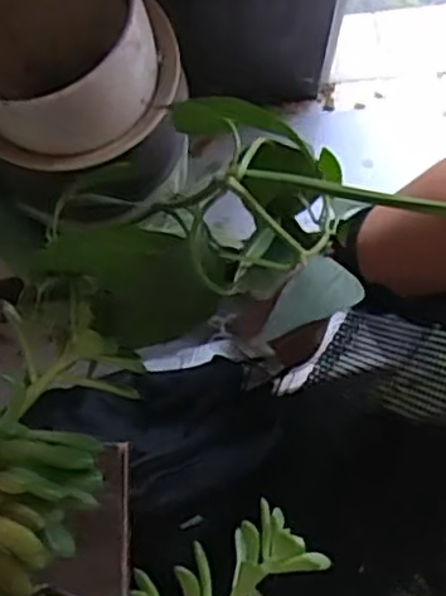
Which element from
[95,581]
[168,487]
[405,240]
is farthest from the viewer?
[168,487]

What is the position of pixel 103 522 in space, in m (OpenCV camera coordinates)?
(-0.056, 0.105, 0.365)

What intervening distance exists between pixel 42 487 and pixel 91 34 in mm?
342

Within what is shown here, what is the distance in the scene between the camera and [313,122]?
66.2 cm

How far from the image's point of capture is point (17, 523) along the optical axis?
23.9 cm

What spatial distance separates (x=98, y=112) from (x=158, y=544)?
29.8cm

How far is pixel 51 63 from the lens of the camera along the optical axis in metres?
0.501

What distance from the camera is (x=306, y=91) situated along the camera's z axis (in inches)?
25.77

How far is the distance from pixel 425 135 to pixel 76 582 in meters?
0.460

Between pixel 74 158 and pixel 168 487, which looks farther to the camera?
pixel 168 487

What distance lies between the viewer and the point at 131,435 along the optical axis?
1.733ft

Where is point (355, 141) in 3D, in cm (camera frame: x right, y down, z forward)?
(10.9, -12.8, 65.1)

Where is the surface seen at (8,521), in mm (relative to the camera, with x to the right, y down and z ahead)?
(-66, 68, 239)

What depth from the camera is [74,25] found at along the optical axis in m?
0.489

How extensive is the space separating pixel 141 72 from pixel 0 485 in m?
0.263

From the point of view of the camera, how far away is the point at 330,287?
0.190m

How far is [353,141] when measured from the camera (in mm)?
651

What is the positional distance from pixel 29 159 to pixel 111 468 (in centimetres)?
18.1

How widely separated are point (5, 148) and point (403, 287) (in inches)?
9.17

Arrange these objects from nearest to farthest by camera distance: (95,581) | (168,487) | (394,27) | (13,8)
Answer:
(95,581) → (13,8) → (168,487) → (394,27)

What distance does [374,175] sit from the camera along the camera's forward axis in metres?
0.642

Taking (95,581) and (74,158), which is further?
(74,158)

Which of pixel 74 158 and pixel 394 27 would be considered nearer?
pixel 74 158
